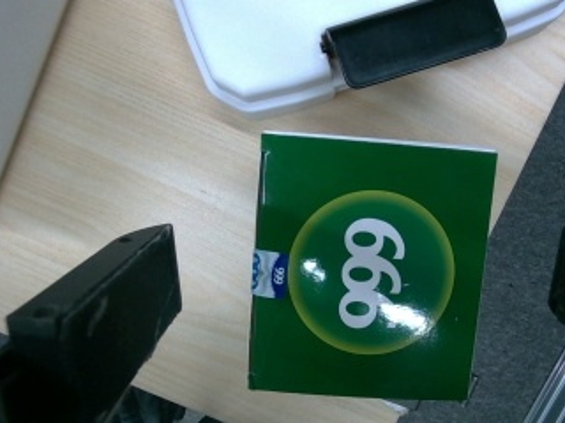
Give me the range from the camera to the green box.
A) 12.1 cm
B) 5.8 cm
Answer: A)
Give your best guess for how wide the green box is.
A) 7.3 cm
B) 13.2 cm
Answer: A)
